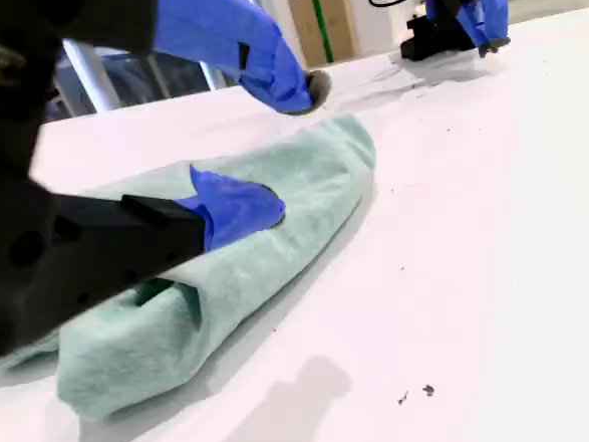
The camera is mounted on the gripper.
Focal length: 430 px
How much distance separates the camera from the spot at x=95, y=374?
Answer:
Around 13.6 centimetres.
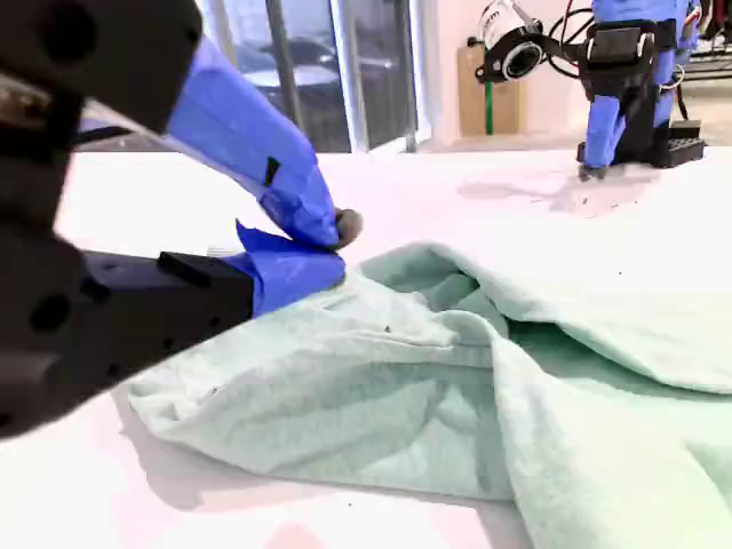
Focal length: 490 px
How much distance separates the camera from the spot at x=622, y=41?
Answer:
Around 41.7 centimetres.
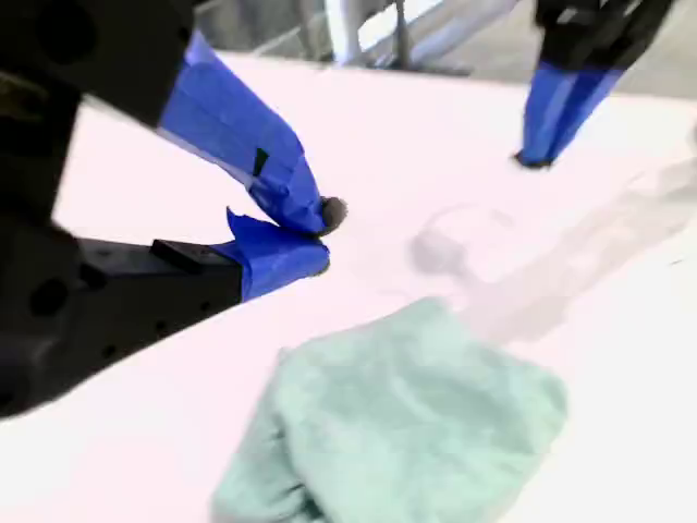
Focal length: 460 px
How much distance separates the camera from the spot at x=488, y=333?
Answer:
Around 27.1 centimetres.
